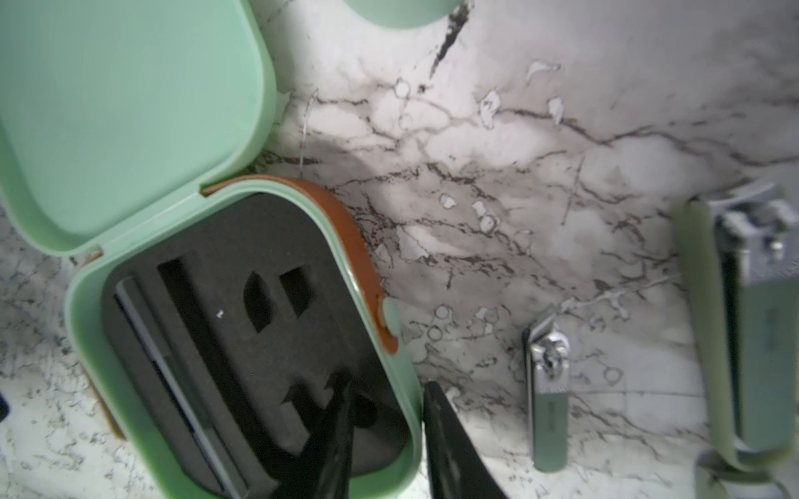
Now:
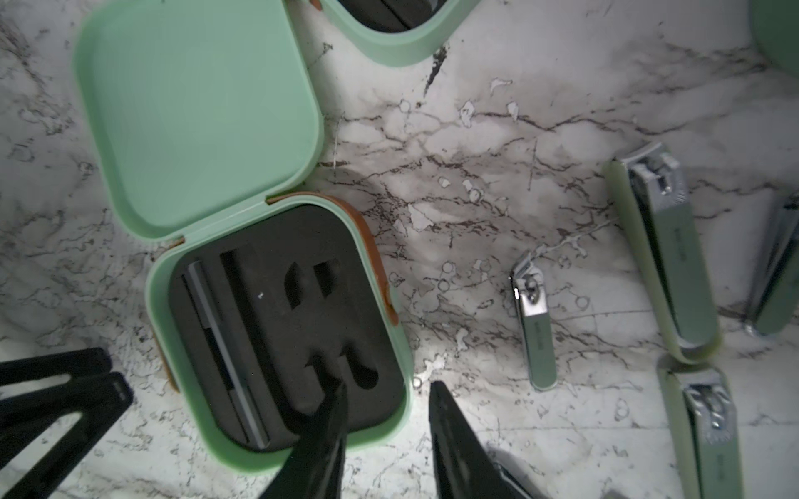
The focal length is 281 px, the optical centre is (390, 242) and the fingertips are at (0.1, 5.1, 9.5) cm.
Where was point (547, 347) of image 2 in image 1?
[561, 429]
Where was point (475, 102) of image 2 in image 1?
[502, 92]
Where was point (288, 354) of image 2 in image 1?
[262, 385]
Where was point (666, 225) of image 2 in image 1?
[757, 302]
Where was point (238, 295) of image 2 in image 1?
[188, 317]
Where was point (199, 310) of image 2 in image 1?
[140, 338]
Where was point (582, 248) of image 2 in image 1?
[624, 309]
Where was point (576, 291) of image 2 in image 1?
[606, 360]
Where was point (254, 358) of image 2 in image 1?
[218, 394]
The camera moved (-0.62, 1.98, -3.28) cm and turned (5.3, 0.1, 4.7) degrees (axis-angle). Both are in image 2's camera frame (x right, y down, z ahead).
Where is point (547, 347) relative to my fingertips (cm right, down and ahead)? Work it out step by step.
In image 1: (561, 429)
Lens distortion: small
Corrected for the turn = (561, 429) rotated by (-5.3, -0.1, -4.7) degrees = (589, 453)
Parallax in y = 453 - 347 = 106 px
Pixels from centre = 453 - 242 = 211 px
Depth = (focal length · move down - pixels from centre · move ahead) / parallax = (281 · 1.98 - 211 · (-3.28)) / 106 = (556.38 - (-692.08)) / 106 = 1248.46 / 106 = 11.8 cm
Right of the camera ≈ 6.7 cm
Down from the camera ≈ 4.1 cm
Offset = (right, down, depth) - fingertips = (6.7, 4.1, 11.8) - (0.1, 5.1, 9.5) = (6.6, -1.0, 2.3) cm
If I closed now, would that point be between the fingertips? no
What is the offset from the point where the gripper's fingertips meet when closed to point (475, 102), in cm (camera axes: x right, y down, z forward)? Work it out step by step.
In image 1: (502, 92)
Lens distortion: small, but non-square pixels can throw off triangulation
Depth ≈ 12.0 cm
Right of the camera ≈ 3.6 cm
Down from the camera ≈ -5.6 cm
Offset = (right, down, depth) - fingertips = (3.6, -5.6, 12.0) - (0.1, 5.1, 9.5) = (3.5, -10.7, 2.5) cm
If I closed now, would that point be between the fingertips? no
